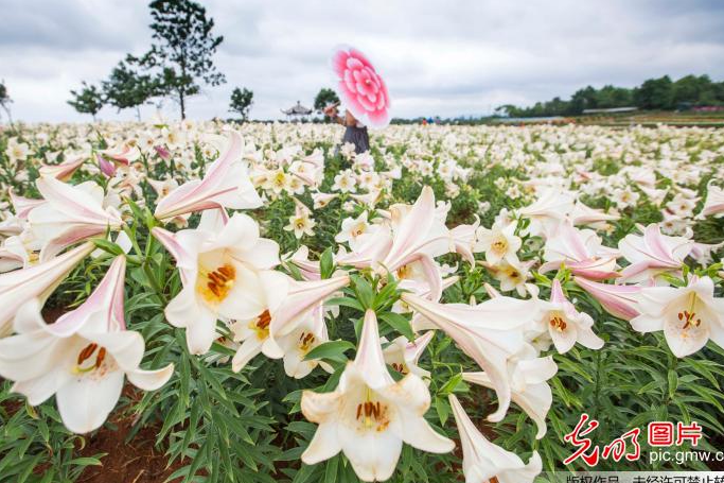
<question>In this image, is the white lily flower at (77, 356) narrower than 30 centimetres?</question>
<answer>Yes.</answer>
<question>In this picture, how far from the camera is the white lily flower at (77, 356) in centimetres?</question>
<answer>38.2</answer>
